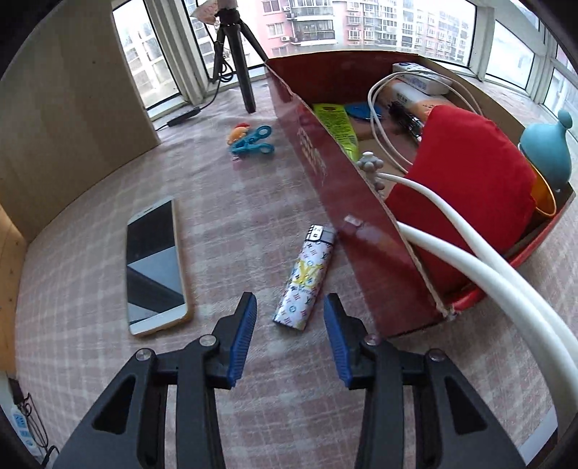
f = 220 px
Question: At which pixel can you see the red pouch, and how far away, in mm? Not visible? Then just say "unknown".
Answer: (470, 173), 91 millimetres

Question: At which pixel can you see a patterned lighter, and how far away, in mm? Not visible? Then just say "unknown".
Answer: (305, 278), 153 millimetres

Question: Where in the image do you see a phone, and how far from the camera (in mm)? Not visible? Then just say "unknown".
Answer: (155, 263), 179 millimetres

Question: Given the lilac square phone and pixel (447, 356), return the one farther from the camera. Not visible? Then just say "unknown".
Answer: unknown

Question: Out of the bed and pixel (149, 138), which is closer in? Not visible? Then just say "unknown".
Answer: unknown

